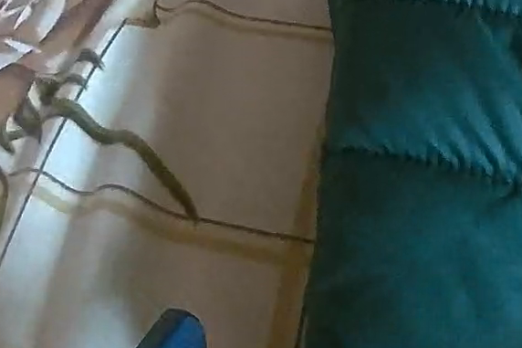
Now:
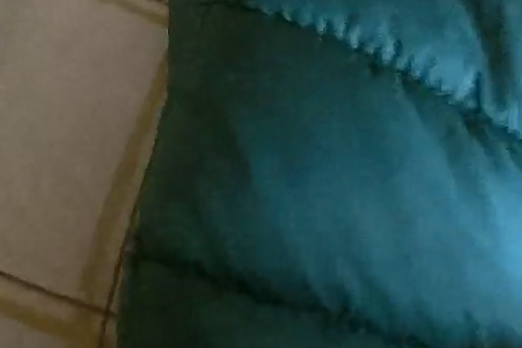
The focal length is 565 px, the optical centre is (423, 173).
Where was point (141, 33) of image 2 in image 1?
[315, 52]
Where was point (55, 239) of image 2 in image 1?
[273, 196]
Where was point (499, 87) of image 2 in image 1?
out of view
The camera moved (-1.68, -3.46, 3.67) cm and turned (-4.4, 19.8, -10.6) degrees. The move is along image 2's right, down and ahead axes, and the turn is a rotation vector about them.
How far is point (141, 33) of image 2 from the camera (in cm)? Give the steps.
Same point in image 1: (315, 52)
Lens distortion: too large to triangulate
Depth ≈ 14.7 cm
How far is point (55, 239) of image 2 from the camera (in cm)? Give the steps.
Same point in image 1: (273, 196)
Lens distortion: too large to triangulate
Depth ≈ 11.0 cm
